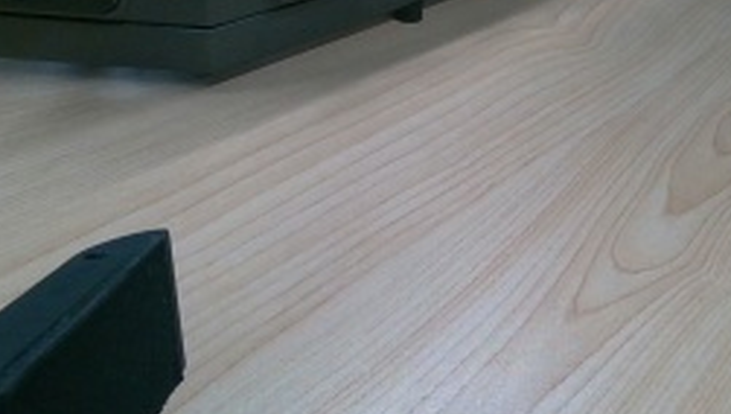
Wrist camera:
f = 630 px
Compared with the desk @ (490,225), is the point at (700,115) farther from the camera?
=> Yes.
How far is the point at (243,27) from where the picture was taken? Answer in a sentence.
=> From where the picture was taken, the point at (243,27) is about 0.270 m away.
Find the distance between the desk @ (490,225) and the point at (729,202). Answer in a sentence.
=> In the real scene, the desk @ (490,225) and the point at (729,202) are separated by 0.101 m, point to point.
